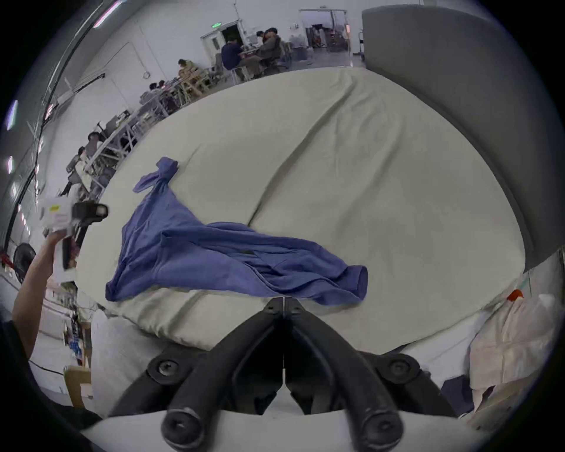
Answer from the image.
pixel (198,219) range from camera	12.5 inches.
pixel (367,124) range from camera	14.1 inches.
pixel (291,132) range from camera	15.5 inches.
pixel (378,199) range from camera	10.1 inches.
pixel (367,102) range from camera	16.7 inches.
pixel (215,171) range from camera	15.1 inches.
